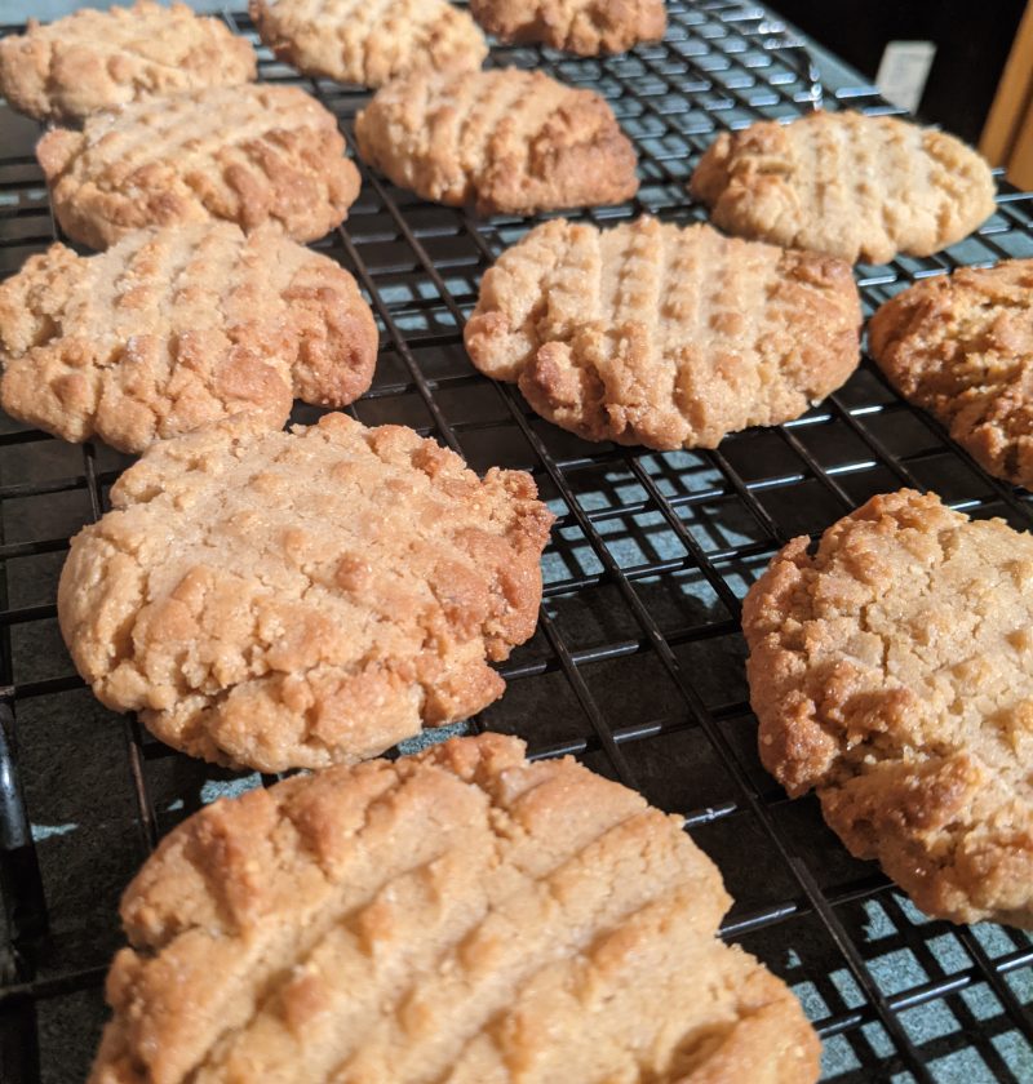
what length is the large cookie at pixel (x=302, y=589)
A) 0.067 m B) 0.036 m C) 0.020 m
-> A
Find the distance between the large cookie at pixel (x=302, y=589) and the camera.
A) 0.467 m B) 0.229 m C) 0.112 m D) 0.055 m
-> B
